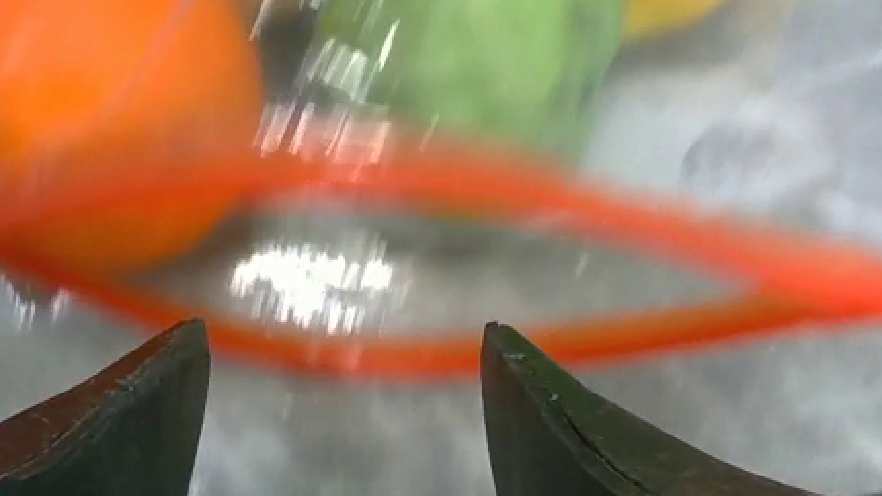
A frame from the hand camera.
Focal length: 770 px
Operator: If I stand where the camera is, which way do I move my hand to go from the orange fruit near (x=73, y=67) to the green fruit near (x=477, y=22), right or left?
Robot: right
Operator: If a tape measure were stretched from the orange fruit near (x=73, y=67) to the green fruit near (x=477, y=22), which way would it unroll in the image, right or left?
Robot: right
